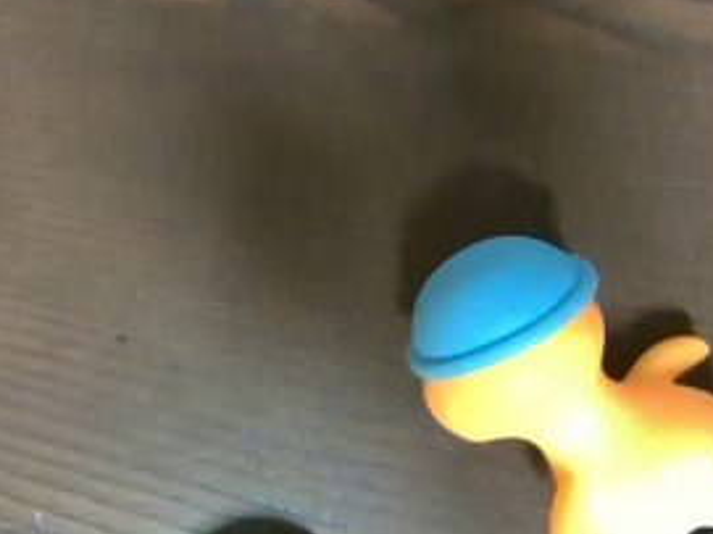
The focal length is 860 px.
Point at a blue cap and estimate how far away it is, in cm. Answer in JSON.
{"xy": [509, 288], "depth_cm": 21.4}
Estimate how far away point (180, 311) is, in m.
0.275
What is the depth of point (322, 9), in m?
0.283
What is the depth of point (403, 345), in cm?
26.4
